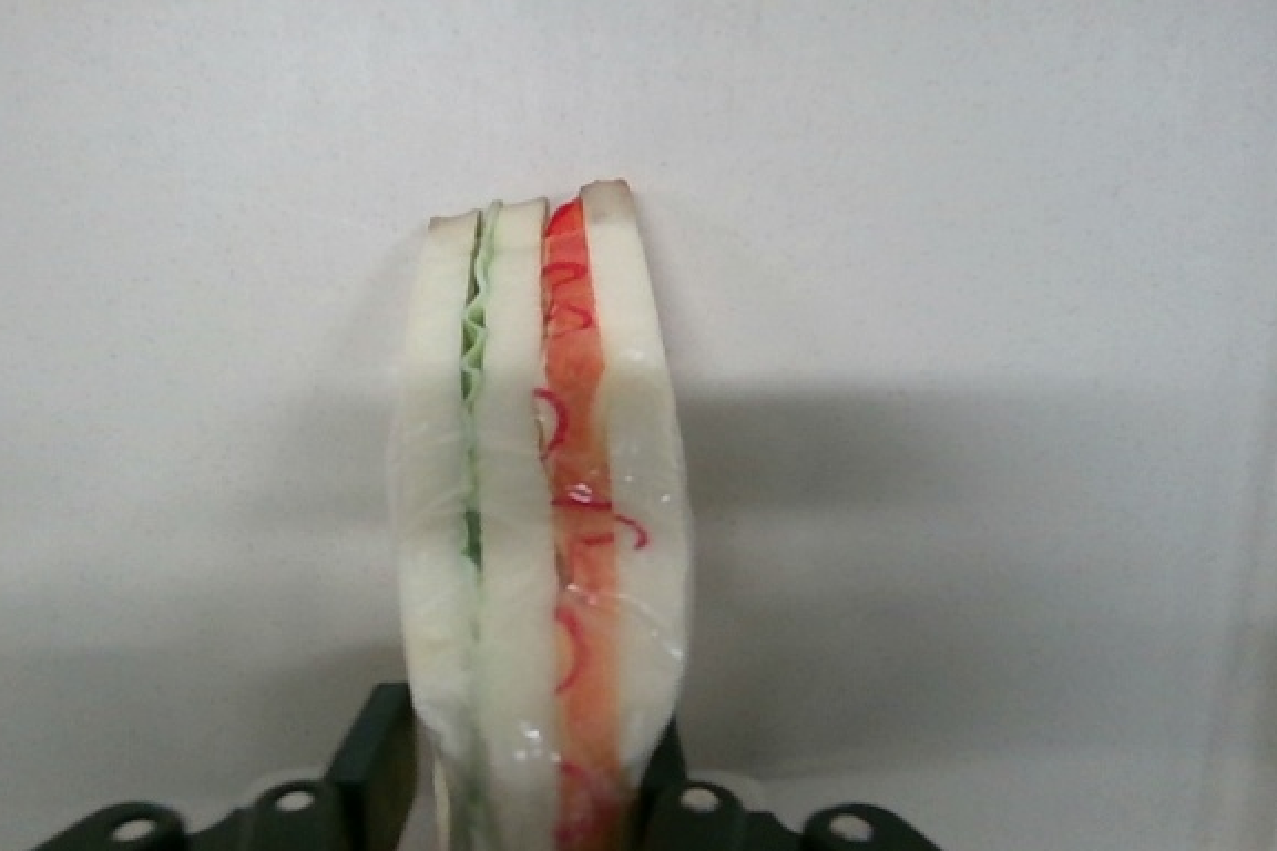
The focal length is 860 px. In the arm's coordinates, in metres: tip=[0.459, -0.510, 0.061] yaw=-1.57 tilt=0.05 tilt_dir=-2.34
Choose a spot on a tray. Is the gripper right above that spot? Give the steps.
Tray: pixel (954, 162)
Going straight down, the gripper lands at: (525, 727)
Error right in the picture ≈ 0.100 m
Error up in the picture ≈ 0.109 m
Picture right, in the arm's axes = (cos(yaw), sin(yaw)) = (cos(-1.57), sin(-1.57)) = (0.001, -1.000)
Picture up, in the arm's axes = (-sin(yaw), cos(yaw)) = (1.000, 0.001)
Move = error right × picture right + error up × picture up = 0.100 × (0.001, -1.000) + 0.109 × (1.000, 0.001) = (0.109, -0.100) m
New position = tip + move = (0.459, -0.510) + (0.109, -0.100) = (0.568, -0.610) m
Length of the move = √(0.109² + (-0.100)²) = 0.148 m
Lined up (within 0.02 m)? 0.148 ≥ 0.02, so no
